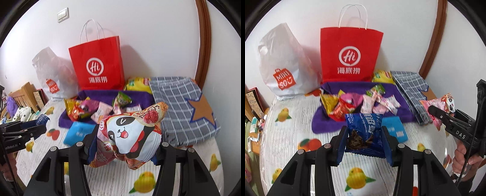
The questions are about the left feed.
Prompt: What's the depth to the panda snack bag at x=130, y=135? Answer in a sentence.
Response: The estimated depth of the panda snack bag at x=130, y=135 from the camera is 7 centimetres.

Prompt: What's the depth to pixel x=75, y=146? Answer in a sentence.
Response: The estimated depth of pixel x=75, y=146 from the camera is 7 centimetres.

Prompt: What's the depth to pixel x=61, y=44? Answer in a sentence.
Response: The estimated depth of pixel x=61, y=44 from the camera is 40 centimetres.

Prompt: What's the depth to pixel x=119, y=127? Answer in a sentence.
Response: The estimated depth of pixel x=119, y=127 from the camera is 7 centimetres.

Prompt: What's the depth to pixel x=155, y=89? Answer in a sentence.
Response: The estimated depth of pixel x=155, y=89 from the camera is 36 centimetres.

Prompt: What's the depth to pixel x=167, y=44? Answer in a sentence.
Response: The estimated depth of pixel x=167, y=44 from the camera is 37 centimetres.

